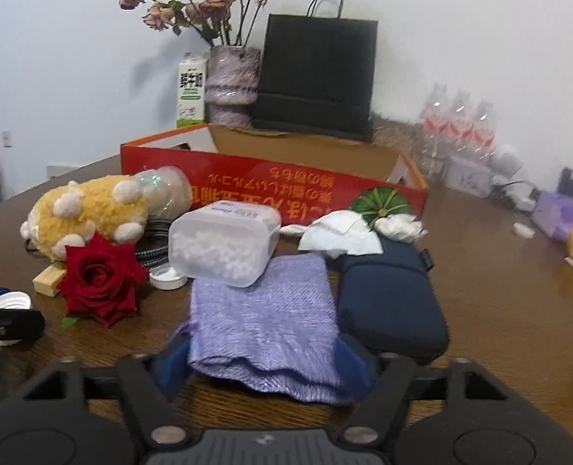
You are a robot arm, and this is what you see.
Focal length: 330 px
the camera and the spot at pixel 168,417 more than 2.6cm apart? Yep
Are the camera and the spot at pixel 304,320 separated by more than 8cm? Yep
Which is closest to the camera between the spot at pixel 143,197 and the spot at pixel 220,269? It's the spot at pixel 220,269.
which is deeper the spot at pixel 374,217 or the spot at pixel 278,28 Farther: the spot at pixel 278,28
